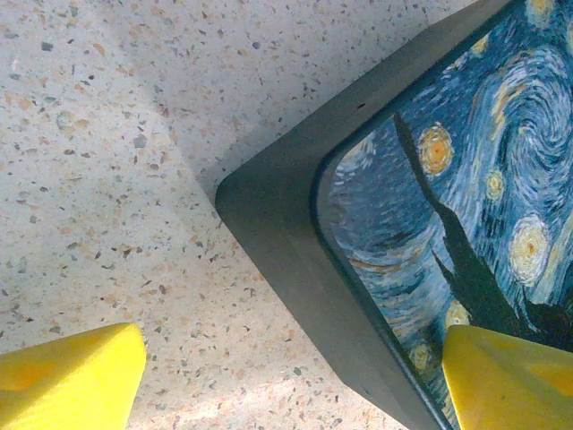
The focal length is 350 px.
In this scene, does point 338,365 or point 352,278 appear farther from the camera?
point 338,365

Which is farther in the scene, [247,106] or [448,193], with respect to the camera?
[247,106]

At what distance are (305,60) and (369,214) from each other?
104 mm

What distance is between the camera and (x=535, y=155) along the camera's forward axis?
11.0 cm

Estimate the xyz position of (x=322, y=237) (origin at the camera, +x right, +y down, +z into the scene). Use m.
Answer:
(0.008, 0.005, 0.073)

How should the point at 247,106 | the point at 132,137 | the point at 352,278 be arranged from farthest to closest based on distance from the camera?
1. the point at 247,106
2. the point at 132,137
3. the point at 352,278

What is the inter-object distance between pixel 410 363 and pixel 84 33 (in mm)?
141

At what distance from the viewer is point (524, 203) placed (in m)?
0.108

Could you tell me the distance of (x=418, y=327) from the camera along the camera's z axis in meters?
0.088

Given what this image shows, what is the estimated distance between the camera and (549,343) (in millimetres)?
119

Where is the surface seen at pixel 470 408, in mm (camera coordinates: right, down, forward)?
(42, 45, 79)

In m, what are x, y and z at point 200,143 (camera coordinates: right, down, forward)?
(-0.033, -0.027, 0.134)

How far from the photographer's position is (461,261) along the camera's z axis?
0.309ft

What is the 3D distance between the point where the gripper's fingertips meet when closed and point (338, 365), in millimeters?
63

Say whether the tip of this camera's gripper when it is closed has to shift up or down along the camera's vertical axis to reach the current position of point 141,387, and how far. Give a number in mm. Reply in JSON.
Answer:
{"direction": "down", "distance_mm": 29}

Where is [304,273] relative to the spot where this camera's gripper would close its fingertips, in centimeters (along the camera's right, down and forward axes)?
(0.4, -1.8, 0.4)

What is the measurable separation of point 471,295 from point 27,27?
155 millimetres

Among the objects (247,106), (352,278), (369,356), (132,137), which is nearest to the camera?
(352,278)

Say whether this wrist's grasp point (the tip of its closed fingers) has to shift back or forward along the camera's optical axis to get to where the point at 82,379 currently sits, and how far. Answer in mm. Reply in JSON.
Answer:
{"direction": "back", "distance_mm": 25}

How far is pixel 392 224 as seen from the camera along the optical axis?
0.081 meters

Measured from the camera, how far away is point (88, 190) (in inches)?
4.59

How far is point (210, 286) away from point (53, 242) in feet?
0.184

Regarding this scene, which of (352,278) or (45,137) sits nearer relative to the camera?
(352,278)

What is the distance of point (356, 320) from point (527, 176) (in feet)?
0.238

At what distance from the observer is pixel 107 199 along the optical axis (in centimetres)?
12.0

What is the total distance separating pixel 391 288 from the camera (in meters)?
0.082

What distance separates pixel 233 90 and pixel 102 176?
5.9 cm
